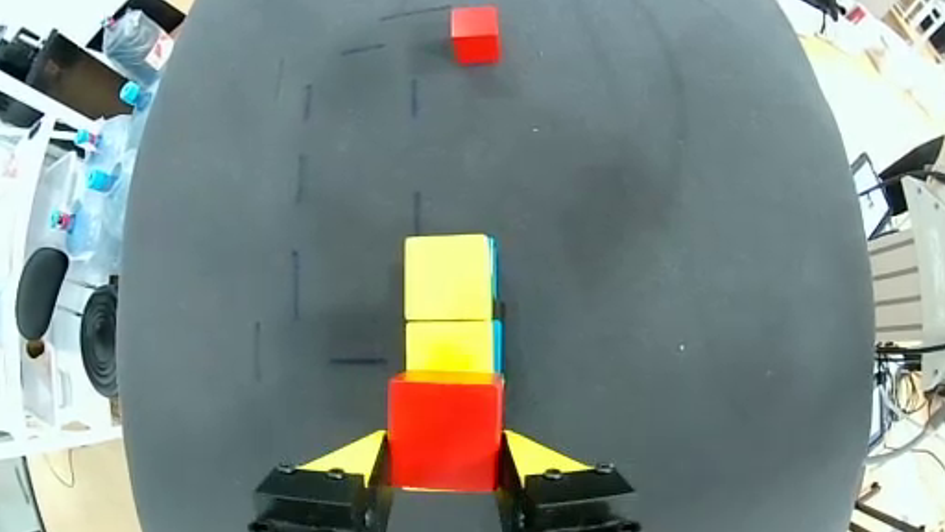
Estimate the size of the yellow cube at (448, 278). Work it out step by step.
Actual size ≈ 3.2 cm
Opposite edges: (405, 278), (493, 278)
Size in pixels = 493 - 405 = 88 px
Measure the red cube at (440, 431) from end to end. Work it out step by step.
Actual size ≈ 3.3 cm
Opposite edges: (388, 431), (501, 431)
Size in pixels = 501 - 388 = 113 px
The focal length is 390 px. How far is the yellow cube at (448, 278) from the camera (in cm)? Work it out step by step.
Depth = focal length × actual size / size in pixels = 390 × 3.2 / 88 = 14.2 cm
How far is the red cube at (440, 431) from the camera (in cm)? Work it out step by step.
Depth = focal length × actual size / size in pixels = 390 × 3.3 / 113 = 11.4 cm
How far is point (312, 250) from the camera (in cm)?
24.5
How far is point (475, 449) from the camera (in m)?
0.11
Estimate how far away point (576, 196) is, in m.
0.22
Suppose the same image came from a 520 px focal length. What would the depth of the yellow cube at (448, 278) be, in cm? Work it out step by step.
Depth = focal length × actual size / size in pixels = 520 × 3.2 / 88 = 18.9 cm
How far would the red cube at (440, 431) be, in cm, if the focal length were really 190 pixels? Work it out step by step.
Depth = focal length × actual size / size in pixels = 190 × 3.3 / 113 = 5.5 cm
